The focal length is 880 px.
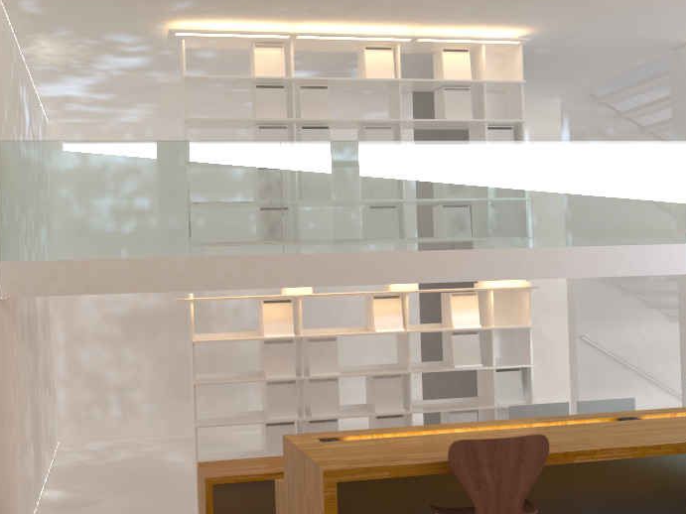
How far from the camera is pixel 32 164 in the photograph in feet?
18.0

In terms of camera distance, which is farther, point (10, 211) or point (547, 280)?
point (547, 280)

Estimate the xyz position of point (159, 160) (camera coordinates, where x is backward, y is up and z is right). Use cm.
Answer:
(-570, 63, -120)

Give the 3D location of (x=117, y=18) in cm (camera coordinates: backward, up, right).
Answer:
(-658, 179, -169)

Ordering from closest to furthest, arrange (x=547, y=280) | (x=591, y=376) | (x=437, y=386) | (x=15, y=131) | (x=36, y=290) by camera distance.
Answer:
(x=36, y=290), (x=15, y=131), (x=437, y=386), (x=591, y=376), (x=547, y=280)

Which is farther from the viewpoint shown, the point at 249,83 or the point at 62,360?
the point at 62,360

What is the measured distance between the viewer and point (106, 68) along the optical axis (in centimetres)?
808

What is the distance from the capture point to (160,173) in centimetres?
570

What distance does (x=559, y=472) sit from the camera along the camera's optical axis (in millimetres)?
4152

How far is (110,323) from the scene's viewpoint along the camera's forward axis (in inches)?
419

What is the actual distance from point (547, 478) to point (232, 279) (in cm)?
245

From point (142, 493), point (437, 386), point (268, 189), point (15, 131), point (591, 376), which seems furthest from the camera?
point (591, 376)

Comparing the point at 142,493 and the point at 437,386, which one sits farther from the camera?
the point at 437,386

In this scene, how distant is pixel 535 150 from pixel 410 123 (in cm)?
133

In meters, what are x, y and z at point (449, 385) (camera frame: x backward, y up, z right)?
(-8.86, -1.29, 1.06)

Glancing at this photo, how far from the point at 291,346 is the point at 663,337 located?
5267 mm

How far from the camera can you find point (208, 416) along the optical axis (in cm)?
712

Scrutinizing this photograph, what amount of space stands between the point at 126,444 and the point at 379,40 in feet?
19.0

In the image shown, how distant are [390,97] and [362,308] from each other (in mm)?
4402

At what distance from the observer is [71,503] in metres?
7.49

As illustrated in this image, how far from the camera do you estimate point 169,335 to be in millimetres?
10814

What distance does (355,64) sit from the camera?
836cm

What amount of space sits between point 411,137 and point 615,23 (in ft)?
14.9
